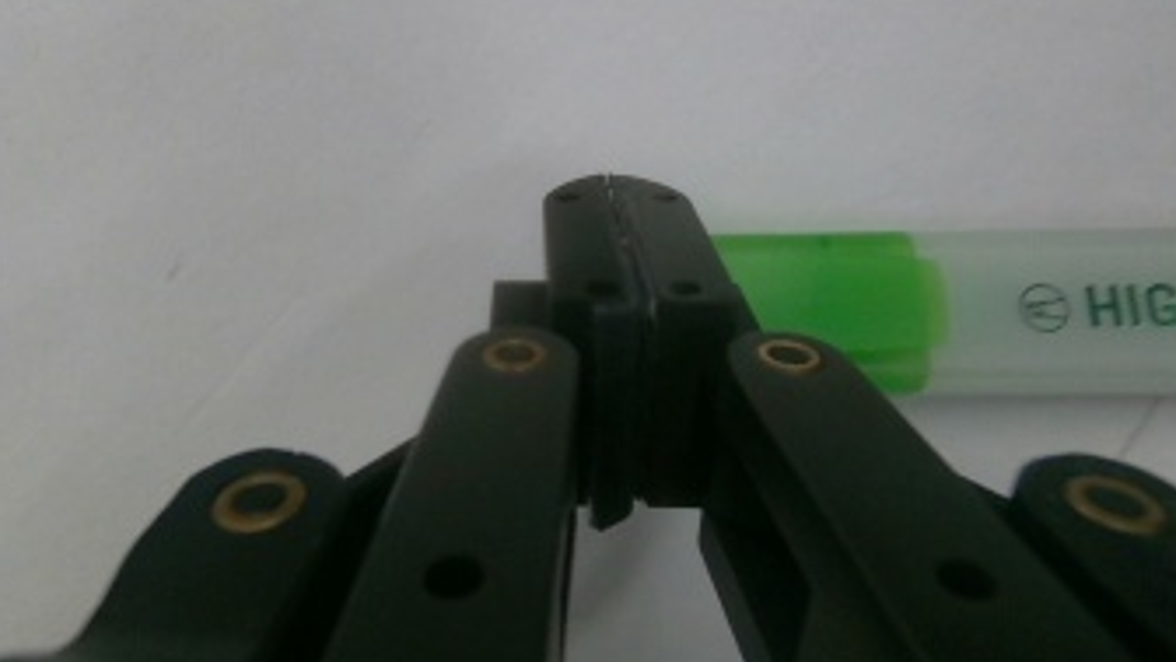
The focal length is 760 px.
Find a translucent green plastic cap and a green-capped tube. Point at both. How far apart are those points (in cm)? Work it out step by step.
Translucent green plastic cap: pixel (838, 288), depth ≈ 10.2 cm
Green-capped tube: pixel (995, 309), depth ≈ 10.9 cm
Offset in the image plane ≈ 2.6 cm
Depth offset = 10.9 - 10.2 = 0.7 cm
Distance = sqrt(offset in the image plane^2 + depth offset^2) = sqrt(2.6^2 + 0.7^2) = 2.7 cm
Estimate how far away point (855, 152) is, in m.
0.123
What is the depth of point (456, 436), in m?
0.065
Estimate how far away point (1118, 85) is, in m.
0.126
